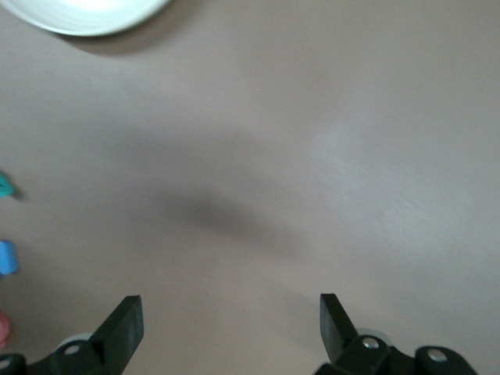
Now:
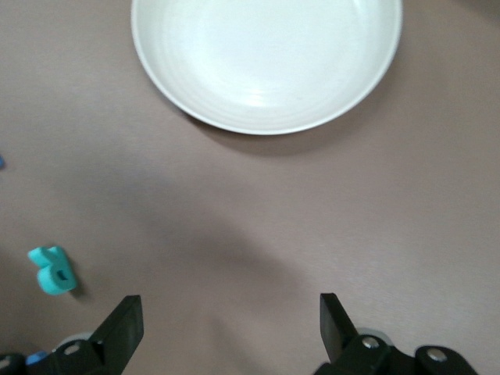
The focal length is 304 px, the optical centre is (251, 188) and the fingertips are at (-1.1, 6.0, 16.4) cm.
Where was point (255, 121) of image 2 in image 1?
[99, 19]
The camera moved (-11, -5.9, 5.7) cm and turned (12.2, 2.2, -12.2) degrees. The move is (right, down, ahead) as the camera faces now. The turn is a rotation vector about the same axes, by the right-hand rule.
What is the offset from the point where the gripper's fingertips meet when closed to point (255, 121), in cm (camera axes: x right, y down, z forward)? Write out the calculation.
In image 1: (99, 19)
Lens distortion: small
With the camera's turn undone = (99, 19) rotated by (-12.2, -2.2, 12.2) degrees = (130, 67)
Disparity in x = 130 - 255 = -125 px
Pixels from centre = 130 - 251 = -121 px
Depth = (focal length · move right - pixels from centre · move ahead) / disparity = (304 · (-11) - (-121) · 5.7) / (-125) = (-3344 - (-689.7)) / (-125) = -2654.3 / (-125) = 21.2 cm
Right of the camera = (x - centre x) · depth / focal length = (255 - 251) · 21.2 / 304 = 0.3 cm
Down from the camera = (y - centre y) · depth / focal length = (121 - 188) · 21.2 / 304 = -4.7 cm
From the fingertips = (right, down, depth) - fingertips = (0.3, -4.7, 21.2) - (-1.1, 6.0, 16.4) = (1.4, -10.7, 4.8) cm
If I closed now, would that point be between the fingertips? no
